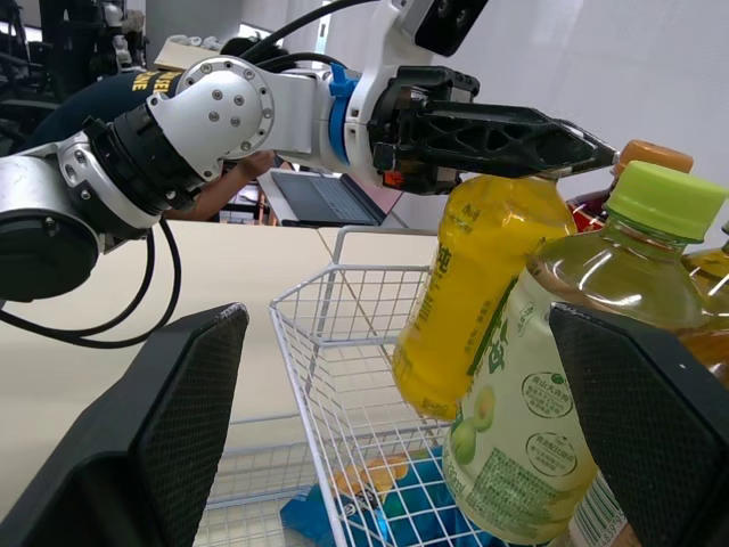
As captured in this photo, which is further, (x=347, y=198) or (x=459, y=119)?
(x=347, y=198)

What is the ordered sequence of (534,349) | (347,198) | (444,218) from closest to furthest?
1. (534,349)
2. (444,218)
3. (347,198)

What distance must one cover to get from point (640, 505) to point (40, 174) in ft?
0.947

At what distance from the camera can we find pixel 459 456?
0.202 metres

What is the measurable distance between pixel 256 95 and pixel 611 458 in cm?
24.2

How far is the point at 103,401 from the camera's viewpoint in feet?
0.203

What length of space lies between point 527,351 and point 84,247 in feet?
0.758

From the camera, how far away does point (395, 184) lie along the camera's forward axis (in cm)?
24.8

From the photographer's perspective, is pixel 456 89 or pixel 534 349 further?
pixel 456 89

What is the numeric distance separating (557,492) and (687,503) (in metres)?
0.124

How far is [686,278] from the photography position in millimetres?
140

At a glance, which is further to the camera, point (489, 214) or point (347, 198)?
point (347, 198)

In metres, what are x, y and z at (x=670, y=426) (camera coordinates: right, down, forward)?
(0.044, 0.022, 0.064)

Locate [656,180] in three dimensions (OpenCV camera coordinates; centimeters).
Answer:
(8.7, -2.8, 13.2)

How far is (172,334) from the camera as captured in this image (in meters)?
0.076

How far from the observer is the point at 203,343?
76 millimetres

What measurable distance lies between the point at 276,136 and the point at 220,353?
214mm

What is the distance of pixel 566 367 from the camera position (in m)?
0.098

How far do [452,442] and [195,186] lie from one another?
0.665 feet

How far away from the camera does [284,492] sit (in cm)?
35.1

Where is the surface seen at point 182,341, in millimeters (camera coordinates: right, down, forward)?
(-30, 11, 73)

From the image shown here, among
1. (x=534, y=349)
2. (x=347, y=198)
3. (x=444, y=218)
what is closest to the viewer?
(x=534, y=349)

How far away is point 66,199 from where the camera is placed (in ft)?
0.783
